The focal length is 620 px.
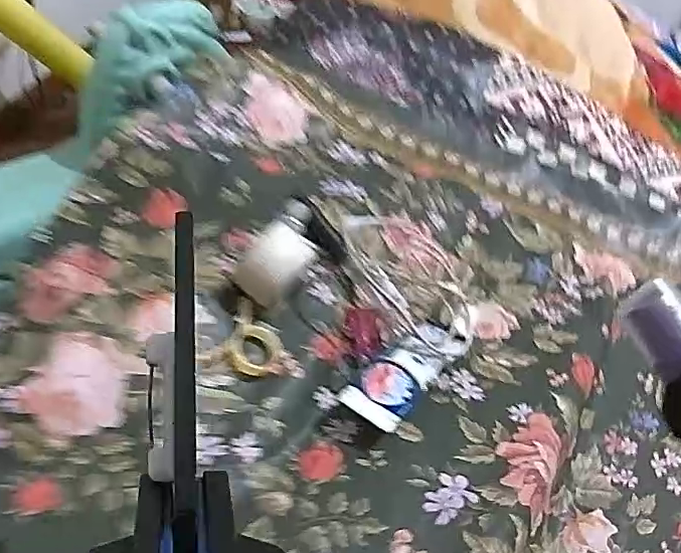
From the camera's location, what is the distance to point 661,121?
21.56 inches

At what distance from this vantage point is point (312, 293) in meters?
0.319

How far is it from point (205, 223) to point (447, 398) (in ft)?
0.531

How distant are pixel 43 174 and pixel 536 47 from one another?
588 mm

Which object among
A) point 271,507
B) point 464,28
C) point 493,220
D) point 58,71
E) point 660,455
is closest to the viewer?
point 271,507

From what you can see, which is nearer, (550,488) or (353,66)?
(550,488)

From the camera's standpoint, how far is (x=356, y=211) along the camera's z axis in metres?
0.378

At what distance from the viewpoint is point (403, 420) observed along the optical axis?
291 millimetres

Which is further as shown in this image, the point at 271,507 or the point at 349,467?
the point at 349,467

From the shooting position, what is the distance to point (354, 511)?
0.246 meters

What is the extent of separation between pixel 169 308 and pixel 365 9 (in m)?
0.374

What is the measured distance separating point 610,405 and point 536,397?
8.5 centimetres

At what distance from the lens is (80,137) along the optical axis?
709 millimetres

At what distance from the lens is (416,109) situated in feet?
1.623

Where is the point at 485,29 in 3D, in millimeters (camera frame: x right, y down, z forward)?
(145, -229, 538)

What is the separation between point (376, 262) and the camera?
1.160ft

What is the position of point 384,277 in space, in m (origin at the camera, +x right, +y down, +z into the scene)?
(0.024, 0.000, 0.335)

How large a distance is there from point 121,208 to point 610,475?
12.92 inches

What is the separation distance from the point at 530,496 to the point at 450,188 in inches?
9.74

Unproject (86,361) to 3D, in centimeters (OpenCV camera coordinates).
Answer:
(-11.1, 3.7, 25.3)

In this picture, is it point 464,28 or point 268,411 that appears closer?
point 268,411

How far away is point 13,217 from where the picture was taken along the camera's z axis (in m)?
0.653

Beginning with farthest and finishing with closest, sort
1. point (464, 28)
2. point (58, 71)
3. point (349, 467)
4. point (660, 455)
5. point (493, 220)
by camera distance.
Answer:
1. point (58, 71)
2. point (464, 28)
3. point (493, 220)
4. point (660, 455)
5. point (349, 467)
